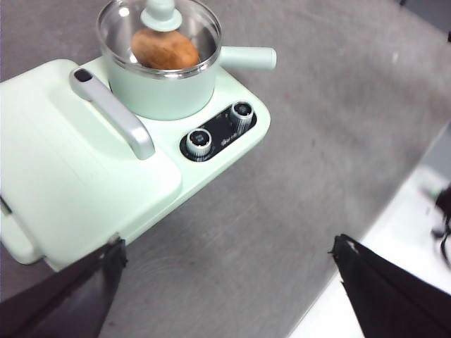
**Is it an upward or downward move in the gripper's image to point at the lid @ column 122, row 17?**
Up.

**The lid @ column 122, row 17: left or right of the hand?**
Left.

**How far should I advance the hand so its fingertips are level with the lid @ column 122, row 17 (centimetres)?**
35.2 centimetres.

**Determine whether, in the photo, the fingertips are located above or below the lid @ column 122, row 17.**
Below.

